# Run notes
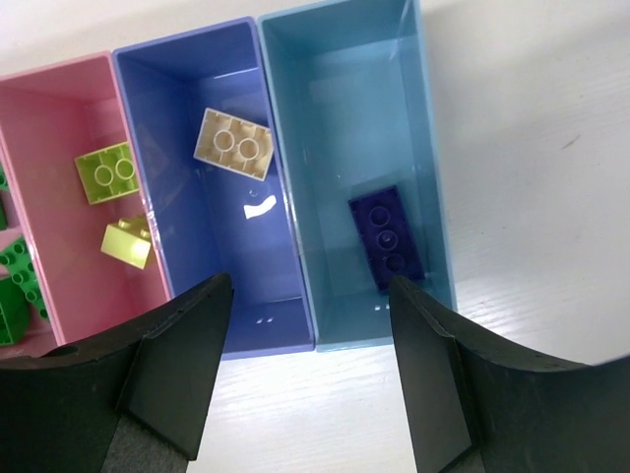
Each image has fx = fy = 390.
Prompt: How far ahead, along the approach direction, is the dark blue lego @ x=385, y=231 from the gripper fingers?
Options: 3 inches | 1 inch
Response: 3 inches

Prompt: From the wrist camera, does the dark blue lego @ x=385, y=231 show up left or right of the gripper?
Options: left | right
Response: right

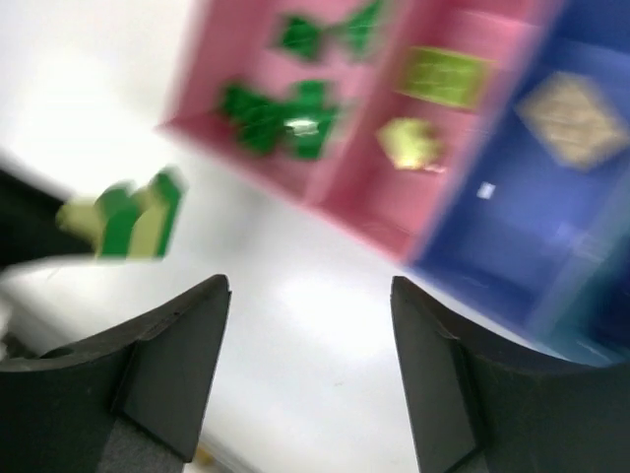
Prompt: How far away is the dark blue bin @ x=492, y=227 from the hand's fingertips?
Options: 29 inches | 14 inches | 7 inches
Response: 7 inches

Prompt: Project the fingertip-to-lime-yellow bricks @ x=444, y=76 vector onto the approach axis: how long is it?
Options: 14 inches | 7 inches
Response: 7 inches

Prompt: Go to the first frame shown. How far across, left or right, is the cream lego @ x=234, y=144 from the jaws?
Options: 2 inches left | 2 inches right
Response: 2 inches left

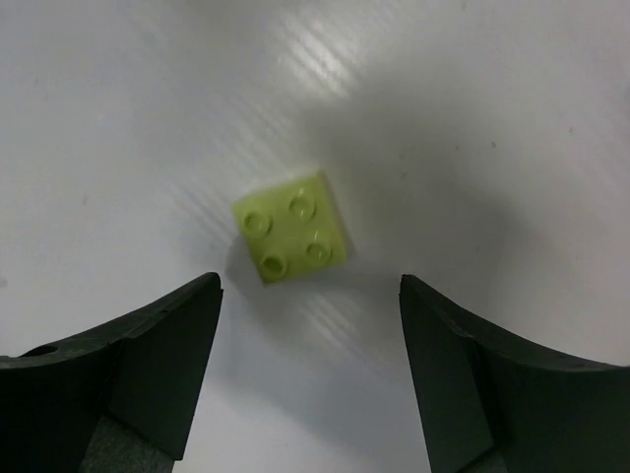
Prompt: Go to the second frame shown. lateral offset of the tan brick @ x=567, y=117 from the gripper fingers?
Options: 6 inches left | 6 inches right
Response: 6 inches right

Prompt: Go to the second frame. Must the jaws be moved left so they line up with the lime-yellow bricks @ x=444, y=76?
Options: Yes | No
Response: No

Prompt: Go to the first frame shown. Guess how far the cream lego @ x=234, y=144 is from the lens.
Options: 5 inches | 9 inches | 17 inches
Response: 9 inches

